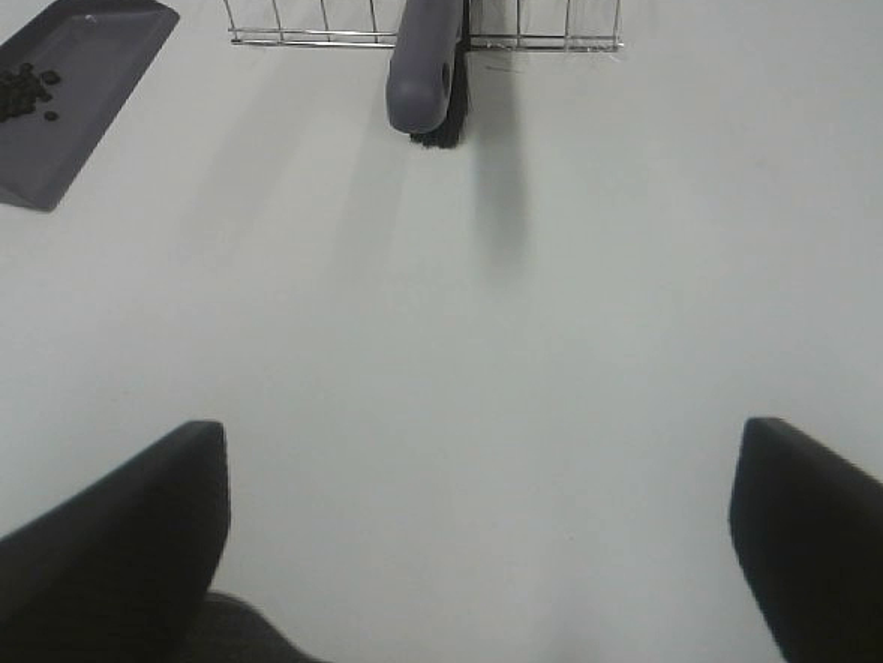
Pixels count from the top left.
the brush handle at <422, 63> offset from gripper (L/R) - Left 2.1 cm.
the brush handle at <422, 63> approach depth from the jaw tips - 25.4 cm.
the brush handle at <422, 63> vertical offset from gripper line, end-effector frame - Up 4.1 cm.
